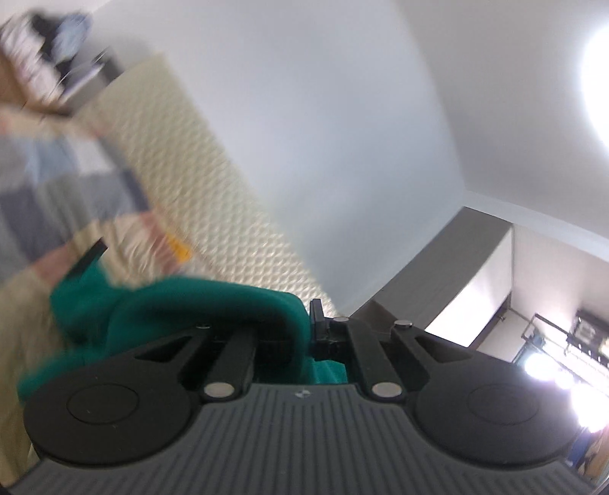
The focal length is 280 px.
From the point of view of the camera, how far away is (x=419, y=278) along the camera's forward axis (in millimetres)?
1881

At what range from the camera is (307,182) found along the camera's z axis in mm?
1537

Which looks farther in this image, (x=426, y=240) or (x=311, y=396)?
(x=426, y=240)

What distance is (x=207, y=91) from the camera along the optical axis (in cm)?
119.2

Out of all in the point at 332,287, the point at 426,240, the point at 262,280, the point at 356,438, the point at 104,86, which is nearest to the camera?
the point at 356,438

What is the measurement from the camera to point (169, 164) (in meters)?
1.13

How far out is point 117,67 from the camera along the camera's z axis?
3.124 feet

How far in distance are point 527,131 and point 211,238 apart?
6.554 ft

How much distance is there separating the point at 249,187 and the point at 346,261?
30.46 inches

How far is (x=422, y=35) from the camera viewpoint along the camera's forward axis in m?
1.45

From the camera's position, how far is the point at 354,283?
1.87m

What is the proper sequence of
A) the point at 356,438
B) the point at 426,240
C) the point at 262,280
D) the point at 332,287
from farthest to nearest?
the point at 426,240 → the point at 332,287 → the point at 262,280 → the point at 356,438

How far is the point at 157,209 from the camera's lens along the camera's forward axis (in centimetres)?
115.1

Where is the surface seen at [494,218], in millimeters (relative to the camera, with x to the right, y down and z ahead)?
(1469, -184, 1912)

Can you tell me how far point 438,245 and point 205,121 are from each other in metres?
1.76

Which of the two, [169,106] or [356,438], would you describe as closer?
[356,438]

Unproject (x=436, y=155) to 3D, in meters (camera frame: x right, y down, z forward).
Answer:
(0.968, -0.645, 1.929)

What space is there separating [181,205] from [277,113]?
66.0 cm

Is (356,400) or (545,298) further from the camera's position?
(545,298)

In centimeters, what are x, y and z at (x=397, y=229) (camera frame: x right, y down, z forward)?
(62.5, -9.1, 190.9)

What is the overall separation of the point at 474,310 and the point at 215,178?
6.188 ft

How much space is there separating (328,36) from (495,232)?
1754 millimetres

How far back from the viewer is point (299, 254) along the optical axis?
1.63 meters
